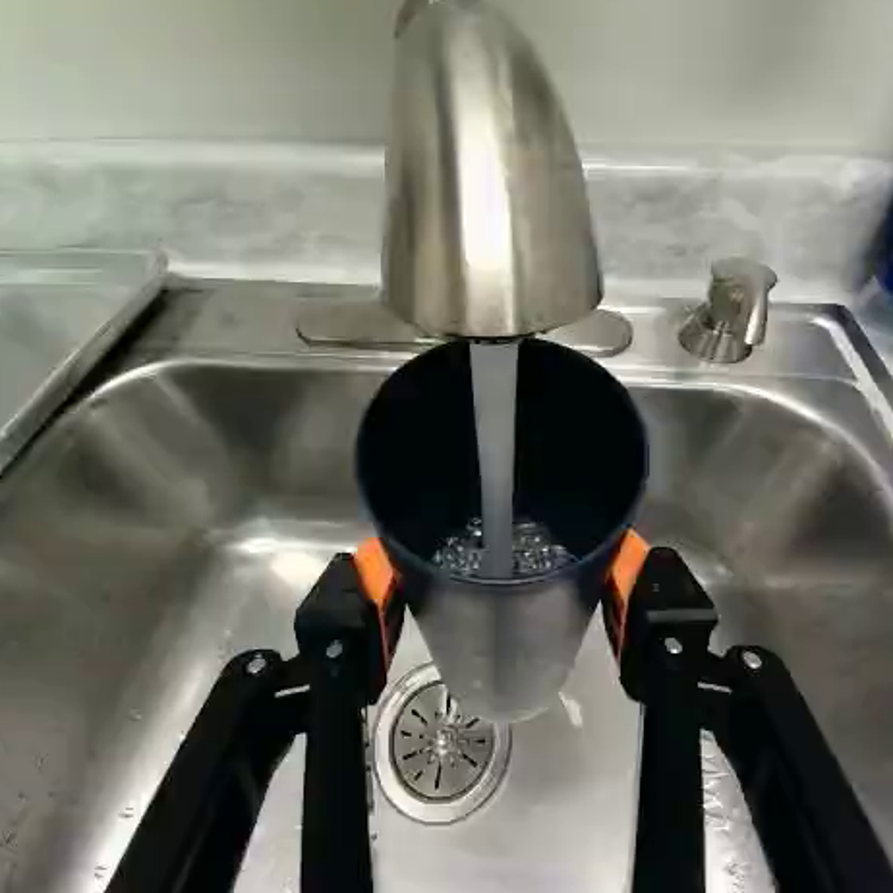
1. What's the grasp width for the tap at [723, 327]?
That'd be about 3.9 cm.
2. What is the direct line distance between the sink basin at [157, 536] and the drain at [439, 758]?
About 28.9 cm.
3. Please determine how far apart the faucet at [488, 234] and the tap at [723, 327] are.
27.6 cm
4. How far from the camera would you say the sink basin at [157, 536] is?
37.0 cm.
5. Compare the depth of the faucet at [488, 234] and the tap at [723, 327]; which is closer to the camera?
The faucet is closest.
